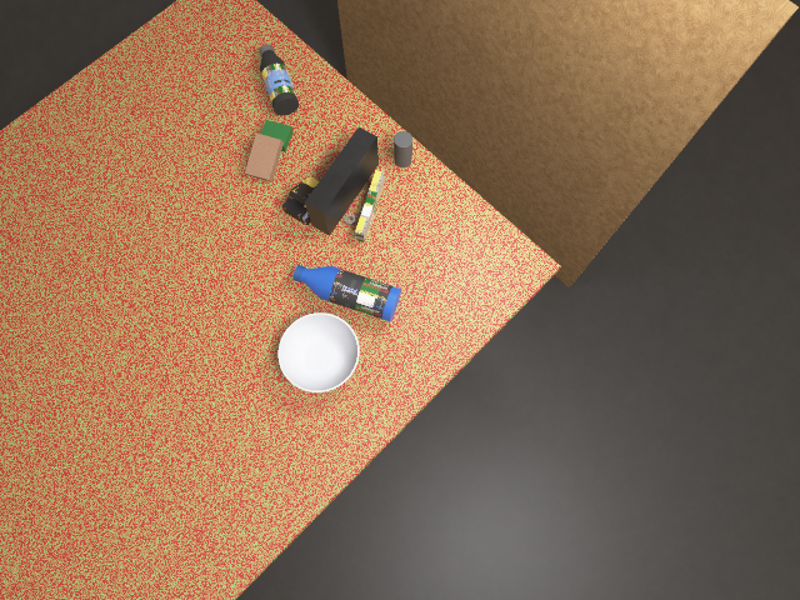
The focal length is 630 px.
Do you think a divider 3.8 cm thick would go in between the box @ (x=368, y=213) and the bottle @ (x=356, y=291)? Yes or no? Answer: Yes.
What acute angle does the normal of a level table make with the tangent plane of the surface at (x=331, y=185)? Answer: 89°.
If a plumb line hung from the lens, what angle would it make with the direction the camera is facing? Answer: 17°.
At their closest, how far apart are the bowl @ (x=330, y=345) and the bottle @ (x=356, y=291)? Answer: 2.7 cm.
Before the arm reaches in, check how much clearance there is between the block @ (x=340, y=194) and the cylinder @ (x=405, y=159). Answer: 3.1 cm.
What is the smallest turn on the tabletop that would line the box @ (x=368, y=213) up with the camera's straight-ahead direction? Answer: 16°.
